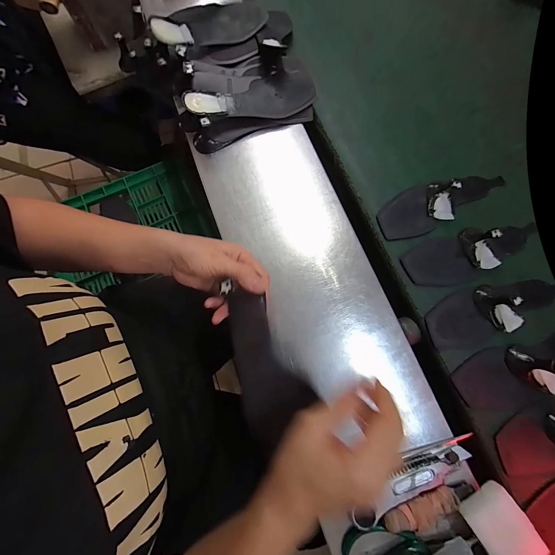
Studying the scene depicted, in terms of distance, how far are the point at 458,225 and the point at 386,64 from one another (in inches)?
14.57

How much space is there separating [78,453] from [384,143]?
1.913 ft

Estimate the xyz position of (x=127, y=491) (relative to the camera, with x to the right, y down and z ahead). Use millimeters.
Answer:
(-104, 149, 190)

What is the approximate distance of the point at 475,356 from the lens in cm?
39.3

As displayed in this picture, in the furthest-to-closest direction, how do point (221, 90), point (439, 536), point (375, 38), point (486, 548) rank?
point (375, 38) → point (221, 90) → point (439, 536) → point (486, 548)

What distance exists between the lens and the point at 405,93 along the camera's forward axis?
539 mm

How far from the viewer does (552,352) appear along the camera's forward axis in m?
0.394

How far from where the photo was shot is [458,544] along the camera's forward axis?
11.97 inches

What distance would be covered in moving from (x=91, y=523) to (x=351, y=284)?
0.355 metres

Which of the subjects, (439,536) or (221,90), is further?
(221,90)

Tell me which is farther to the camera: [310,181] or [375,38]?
[375,38]

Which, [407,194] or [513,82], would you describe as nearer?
[407,194]

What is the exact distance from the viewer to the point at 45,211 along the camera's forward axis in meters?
0.311

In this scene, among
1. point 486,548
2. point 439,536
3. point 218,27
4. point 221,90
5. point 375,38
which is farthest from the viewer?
point 375,38

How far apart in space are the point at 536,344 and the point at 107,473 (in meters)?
0.536

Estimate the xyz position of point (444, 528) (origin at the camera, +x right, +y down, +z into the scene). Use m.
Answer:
(0.199, 0.299, 0.325)

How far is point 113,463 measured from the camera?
0.193m

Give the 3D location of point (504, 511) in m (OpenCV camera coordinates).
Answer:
(0.251, 0.260, 0.303)

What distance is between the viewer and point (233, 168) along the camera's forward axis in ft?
1.490

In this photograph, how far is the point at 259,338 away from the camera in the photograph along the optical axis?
0.292 meters

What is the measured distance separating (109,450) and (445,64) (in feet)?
2.660

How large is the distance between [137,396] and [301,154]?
1.357ft

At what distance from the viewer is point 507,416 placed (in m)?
0.373
